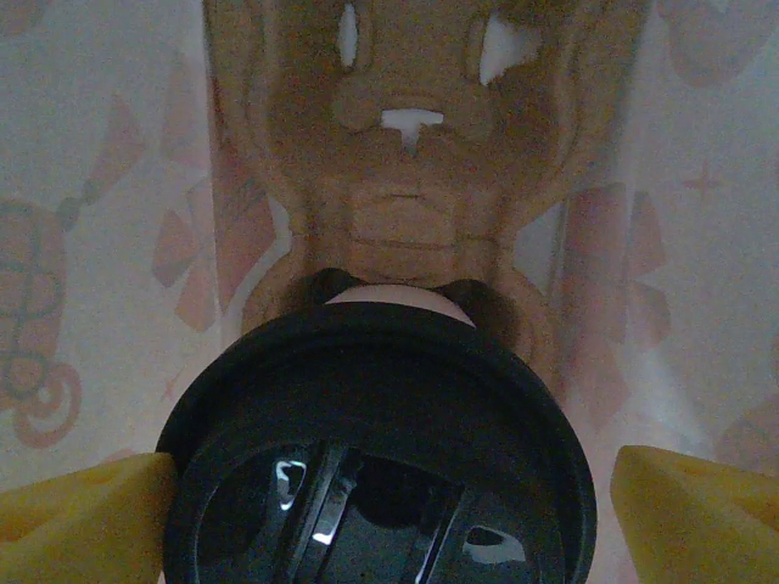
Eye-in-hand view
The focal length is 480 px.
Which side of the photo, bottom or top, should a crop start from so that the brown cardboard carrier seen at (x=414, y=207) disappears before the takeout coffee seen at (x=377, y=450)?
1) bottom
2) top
2)
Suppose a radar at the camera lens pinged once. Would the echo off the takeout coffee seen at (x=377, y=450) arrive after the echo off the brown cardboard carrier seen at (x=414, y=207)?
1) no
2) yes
1)
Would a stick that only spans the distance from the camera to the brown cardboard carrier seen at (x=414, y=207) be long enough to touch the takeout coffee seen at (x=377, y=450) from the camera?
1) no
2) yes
2)
